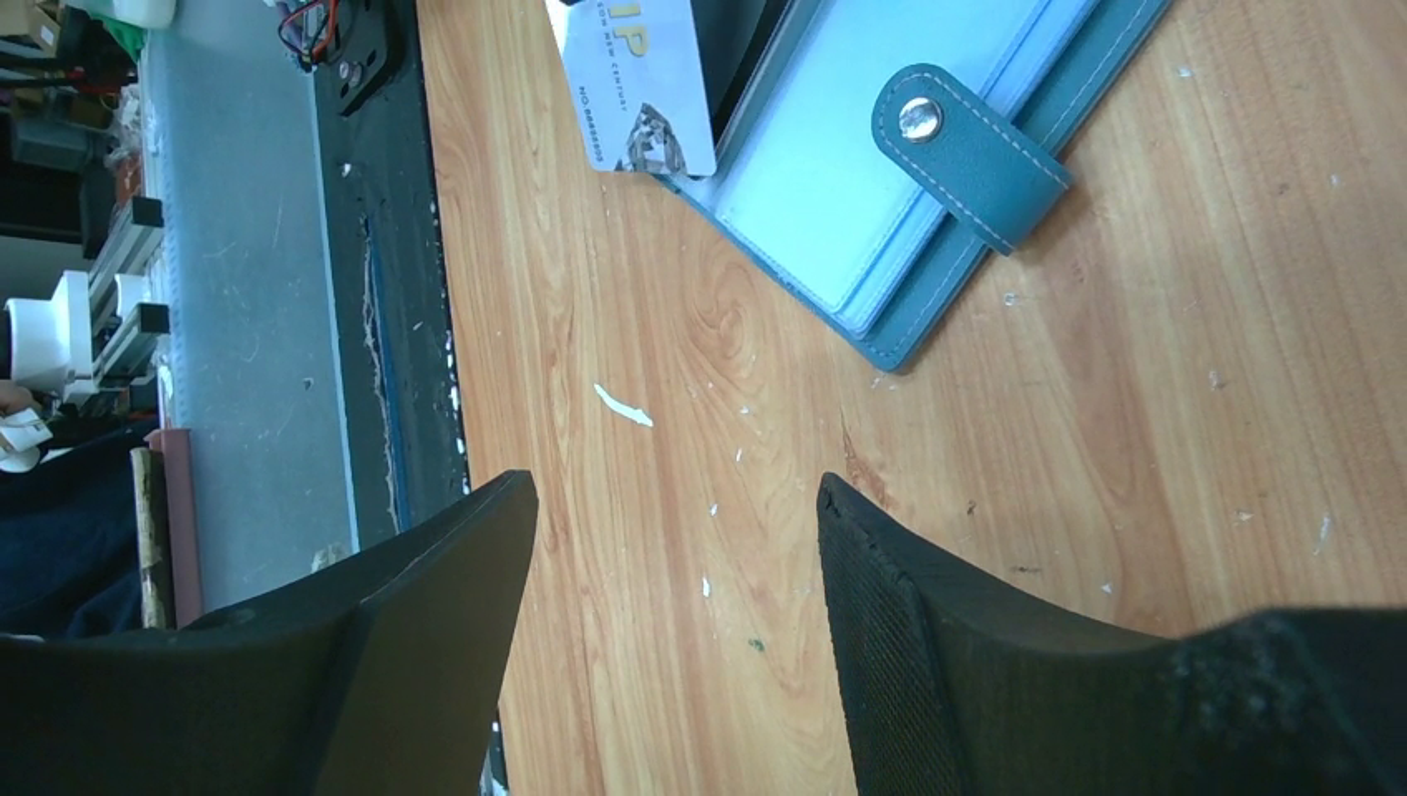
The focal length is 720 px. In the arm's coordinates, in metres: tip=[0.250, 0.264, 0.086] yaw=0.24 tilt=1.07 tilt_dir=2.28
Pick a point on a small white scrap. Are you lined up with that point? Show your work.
Small white scrap: at (618, 407)
Where the gripper would land if lowered vertically: (835, 468)
Gap right in the picture ≈ -0.091 m
Gap up in the picture ≈ 0.018 m
Picture right, in the arm's axes = (cos(yaw), sin(yaw)) = (cos(0.24), sin(0.24)) = (0.971, 0.238)
Picture up, in the arm's axes = (-sin(yaw), cos(yaw)) = (-0.238, 0.971)
Move = gap right · picture right + gap up · picture up = -0.091 · (0.971, 0.238) + 0.018 · (-0.238, 0.971) = (-0.093, -0.004) m
New position = tip + move = (0.250, 0.264) + (-0.093, -0.004) = (0.157, 0.260) m
Distance to move = √((-0.093)² + (-0.004)²) = 0.093 m
Lined up (within 0.02 m)? 0.093 ≥ 0.02, so no
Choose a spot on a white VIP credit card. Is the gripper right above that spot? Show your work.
White VIP credit card: at (628, 42)
Where the gripper would land if lowered vertically: (835, 468)
Gap right in the picture ≈ -0.049 m
Gap up in the picture ≈ 0.126 m
Picture right, in the arm's axes = (cos(yaw), sin(yaw)) = (cos(0.24), sin(0.24)) = (0.971, 0.238)
Picture up, in the arm's axes = (-sin(yaw), cos(yaw)) = (-0.238, 0.971)
Move = gap right · picture right + gap up · picture up = -0.049 · (0.971, 0.238) + 0.126 · (-0.238, 0.971) = (-0.078, 0.111) m
New position = tip + move = (0.250, 0.264) + (-0.078, 0.111) = (0.172, 0.375) m
Distance to move = √((-0.078)² + 0.111²) = 0.136 m
Lined up (within 0.02 m)? 0.136 ≥ 0.02, so no
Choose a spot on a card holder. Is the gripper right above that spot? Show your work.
Card holder: at (969, 125)
Where the gripper would land if lowered vertically: (835, 468)
Gap right in the picture ≈ 0.049 m
Gap up in the picture ≈ 0.078 m
Picture right, in the arm's axes = (cos(yaw), sin(yaw)) = (cos(0.24), sin(0.24)) = (0.971, 0.238)
Picture up, in the arm's axes = (-sin(yaw), cos(yaw)) = (-0.238, 0.971)
Move = gap right · picture right + gap up · picture up = 0.049 · (0.971, 0.238) + 0.078 · (-0.238, 0.971) = (0.029, 0.087) m
New position = tip + move = (0.250, 0.264) + (0.029, 0.087) = (0.279, 0.351) m
Distance to move = √(0.029² + 0.087²) = 0.092 m
Lined up (within 0.02 m)? 0.092 ≥ 0.02, so no
